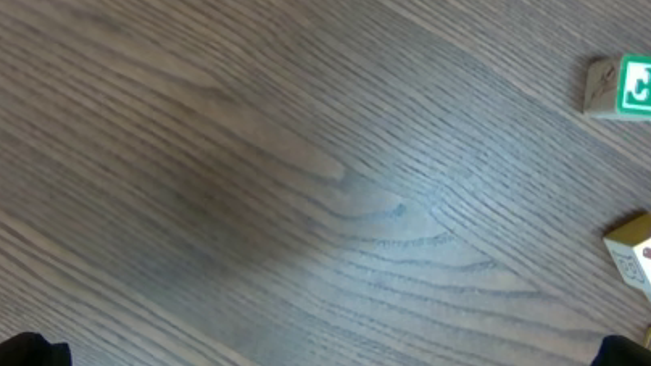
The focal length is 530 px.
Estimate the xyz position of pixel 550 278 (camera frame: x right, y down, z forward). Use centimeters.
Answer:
(13.0, 5.5, 30.5)

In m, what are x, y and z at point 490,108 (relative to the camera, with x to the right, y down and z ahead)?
(0.093, -0.042, 0.298)

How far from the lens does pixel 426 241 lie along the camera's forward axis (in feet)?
0.986

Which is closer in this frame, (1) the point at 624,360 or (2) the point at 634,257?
(1) the point at 624,360

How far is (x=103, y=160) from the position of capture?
28.9 centimetres

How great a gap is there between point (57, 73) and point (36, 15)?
34 mm

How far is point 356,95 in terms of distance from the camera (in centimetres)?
29.3

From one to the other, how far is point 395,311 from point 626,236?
0.133 metres

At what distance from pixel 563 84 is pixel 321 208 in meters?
0.154

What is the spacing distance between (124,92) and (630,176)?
0.291m

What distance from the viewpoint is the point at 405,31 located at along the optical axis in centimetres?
29.3

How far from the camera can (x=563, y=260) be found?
0.305m

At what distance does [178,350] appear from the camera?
0.976 ft

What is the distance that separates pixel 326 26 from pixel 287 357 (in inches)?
7.42

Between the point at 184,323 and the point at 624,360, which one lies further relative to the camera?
the point at 184,323

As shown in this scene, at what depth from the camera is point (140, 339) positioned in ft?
0.971

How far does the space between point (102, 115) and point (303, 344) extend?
17.2 cm

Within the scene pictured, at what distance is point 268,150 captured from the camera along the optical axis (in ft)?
0.961

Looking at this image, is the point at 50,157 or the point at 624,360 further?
the point at 50,157

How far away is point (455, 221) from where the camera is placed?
0.987 ft

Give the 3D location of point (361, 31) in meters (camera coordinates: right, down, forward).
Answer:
(0.020, -0.084, 0.291)
